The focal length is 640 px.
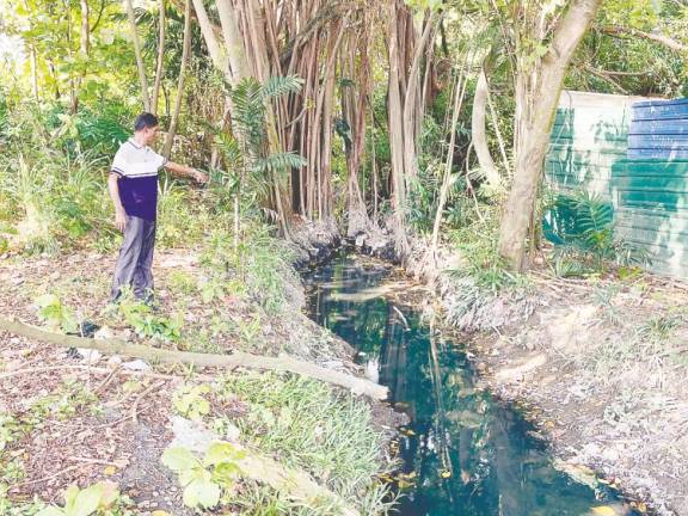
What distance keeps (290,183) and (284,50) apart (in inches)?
68.3

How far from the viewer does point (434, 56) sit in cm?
887

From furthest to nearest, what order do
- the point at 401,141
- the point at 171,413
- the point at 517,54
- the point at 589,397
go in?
the point at 401,141, the point at 517,54, the point at 589,397, the point at 171,413

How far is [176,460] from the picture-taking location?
2127 millimetres

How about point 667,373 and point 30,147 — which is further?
point 30,147

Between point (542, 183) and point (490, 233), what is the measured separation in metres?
0.75

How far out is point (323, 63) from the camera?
318 inches

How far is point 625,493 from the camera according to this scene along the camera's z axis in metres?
3.34

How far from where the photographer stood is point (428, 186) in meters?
7.78

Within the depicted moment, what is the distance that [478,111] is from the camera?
288 inches

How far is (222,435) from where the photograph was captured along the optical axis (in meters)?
2.84

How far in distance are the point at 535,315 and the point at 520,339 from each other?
25cm

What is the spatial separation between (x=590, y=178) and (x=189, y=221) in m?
4.05

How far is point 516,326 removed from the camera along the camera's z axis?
5.22 meters

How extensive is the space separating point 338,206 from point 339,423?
6306 millimetres

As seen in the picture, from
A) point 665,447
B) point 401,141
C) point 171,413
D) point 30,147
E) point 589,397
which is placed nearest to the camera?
point 171,413

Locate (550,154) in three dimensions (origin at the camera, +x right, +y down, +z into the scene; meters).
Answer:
(2.30, -1.15, 7.06)

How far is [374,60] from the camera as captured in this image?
908 centimetres

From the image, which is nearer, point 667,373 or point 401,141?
point 667,373

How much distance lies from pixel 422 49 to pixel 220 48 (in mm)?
2355

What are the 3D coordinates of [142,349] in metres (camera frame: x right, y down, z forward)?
(-1.00, 0.45, 3.19)

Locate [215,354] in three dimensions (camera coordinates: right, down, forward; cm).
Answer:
(-69, 52, 346)
